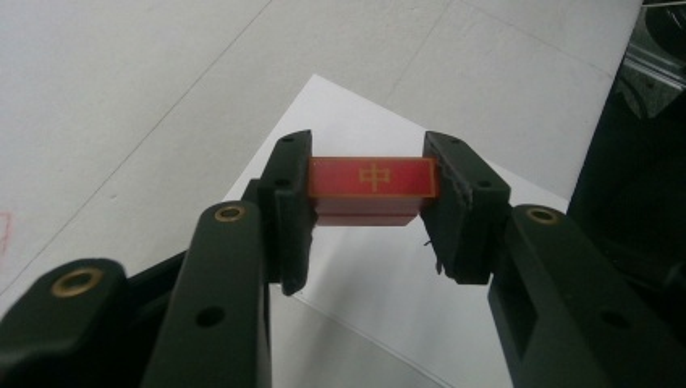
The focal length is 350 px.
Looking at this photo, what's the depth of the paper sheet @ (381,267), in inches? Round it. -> I'd say 6 in.
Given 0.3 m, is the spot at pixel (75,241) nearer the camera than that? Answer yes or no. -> Yes.
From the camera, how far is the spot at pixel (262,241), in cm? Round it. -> The depth is 7 cm.
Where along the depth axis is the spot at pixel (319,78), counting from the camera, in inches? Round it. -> The spot at pixel (319,78) sits about 8 in away.
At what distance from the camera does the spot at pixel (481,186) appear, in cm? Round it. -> That's 8 cm.
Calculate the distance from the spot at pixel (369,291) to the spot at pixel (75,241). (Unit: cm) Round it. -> My estimate is 13 cm.
